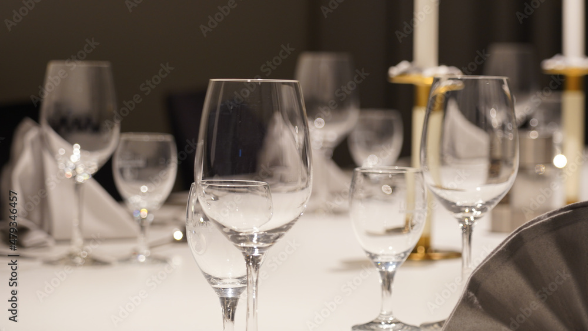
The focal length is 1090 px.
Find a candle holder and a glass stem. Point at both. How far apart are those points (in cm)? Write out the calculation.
Candle holder: pixel (418, 121), depth: about 120.0 cm
Glass stem: pixel (77, 220), depth: about 120.0 cm
Difference in the image plane: about 39.0 cm
Depth difference = 120.0 - 120.0 = 0.0 cm
Straight-line distance = sqrt(difference in the image plane^2 + depth difference^2) = sqrt(39.0^2 + 0.0^2) = 39.0 cm
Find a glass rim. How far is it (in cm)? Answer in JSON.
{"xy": [252, 80], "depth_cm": 83.9}
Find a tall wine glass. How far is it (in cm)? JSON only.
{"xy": [79, 133], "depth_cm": 117.7}
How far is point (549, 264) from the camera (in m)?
0.816
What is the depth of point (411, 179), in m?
0.962
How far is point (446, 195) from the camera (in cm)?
98.7
